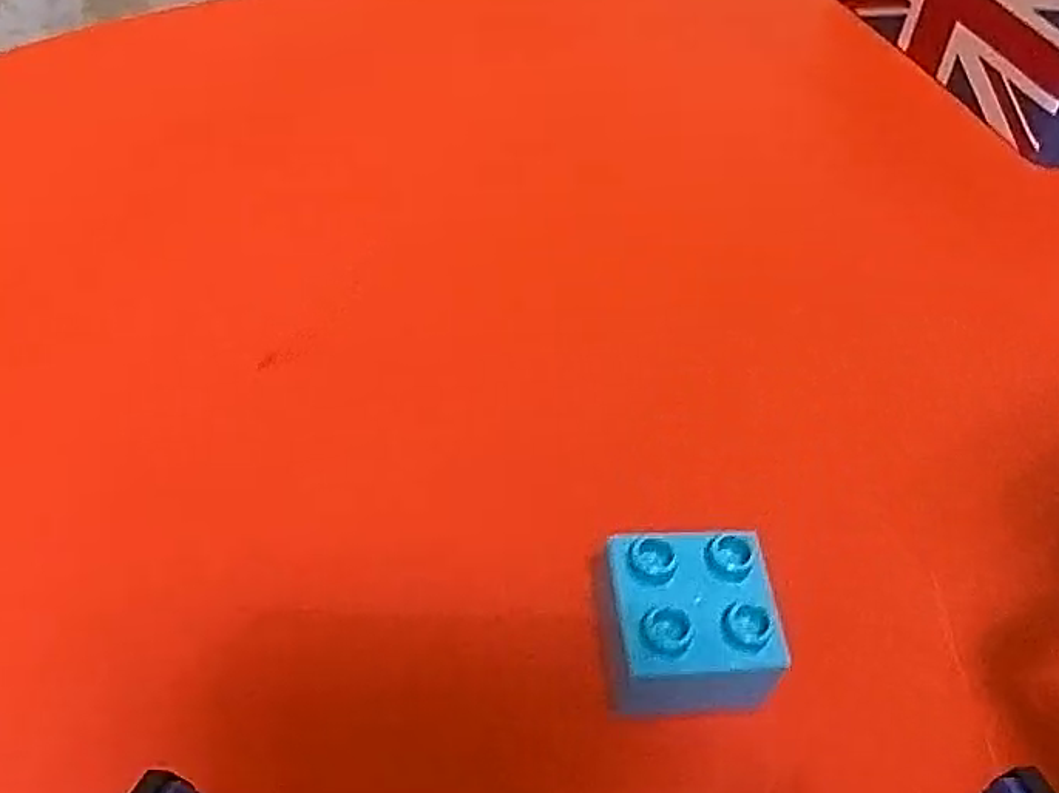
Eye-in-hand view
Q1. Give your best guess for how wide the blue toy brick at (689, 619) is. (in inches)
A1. roughly 1.3in

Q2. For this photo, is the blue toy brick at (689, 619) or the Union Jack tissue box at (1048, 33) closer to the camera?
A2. the blue toy brick

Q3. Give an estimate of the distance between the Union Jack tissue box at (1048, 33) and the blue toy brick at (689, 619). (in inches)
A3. roughly 12.2in

